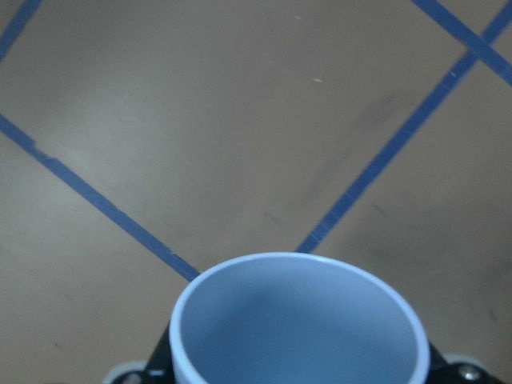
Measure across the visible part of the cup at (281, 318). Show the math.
Actual span ≈ 8.0 cm
Edges: (171, 318), (418, 318)
Span in the image = 418 - 171 = 247 px
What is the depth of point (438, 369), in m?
0.104
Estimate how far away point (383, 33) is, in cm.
24.0
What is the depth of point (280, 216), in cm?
25.7
